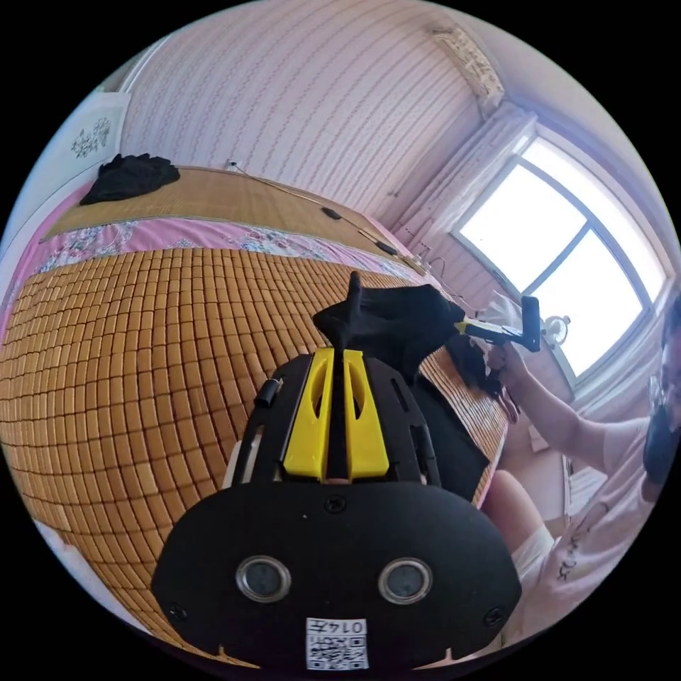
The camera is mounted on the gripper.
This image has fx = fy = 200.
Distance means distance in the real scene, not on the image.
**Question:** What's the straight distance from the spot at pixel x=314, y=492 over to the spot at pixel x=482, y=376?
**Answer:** Taking depth into account, the spot at pixel x=314, y=492 and the spot at pixel x=482, y=376 are 92.8 cm apart.

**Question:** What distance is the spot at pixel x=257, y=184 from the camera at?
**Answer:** The spot at pixel x=257, y=184 has a depth from the camera of 103.8 cm.

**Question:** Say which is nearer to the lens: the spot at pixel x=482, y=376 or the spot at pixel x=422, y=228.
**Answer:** Of the two, the spot at pixel x=482, y=376 and the spot at pixel x=422, y=228, the one nearest the camera is the spot at pixel x=482, y=376.

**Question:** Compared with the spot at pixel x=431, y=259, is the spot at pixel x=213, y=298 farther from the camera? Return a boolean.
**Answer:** false

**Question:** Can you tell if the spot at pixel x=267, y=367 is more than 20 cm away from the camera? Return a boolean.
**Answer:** true

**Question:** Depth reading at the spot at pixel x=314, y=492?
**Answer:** Along the camera's viewing axis, the spot at pixel x=314, y=492 is 4.8 cm out.

